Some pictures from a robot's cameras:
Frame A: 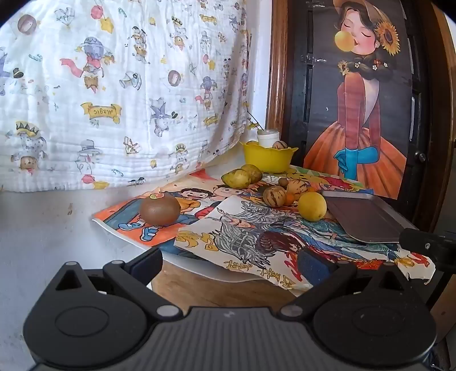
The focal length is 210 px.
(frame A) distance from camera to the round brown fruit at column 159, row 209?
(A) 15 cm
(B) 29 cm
B
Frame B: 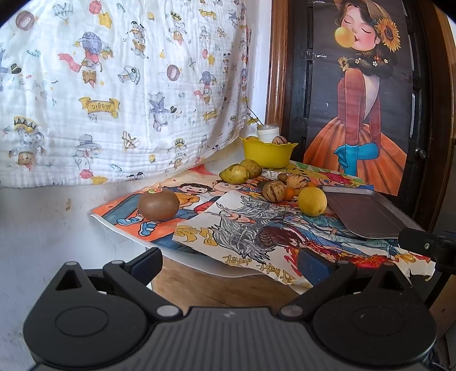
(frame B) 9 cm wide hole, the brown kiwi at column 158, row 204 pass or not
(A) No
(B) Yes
B
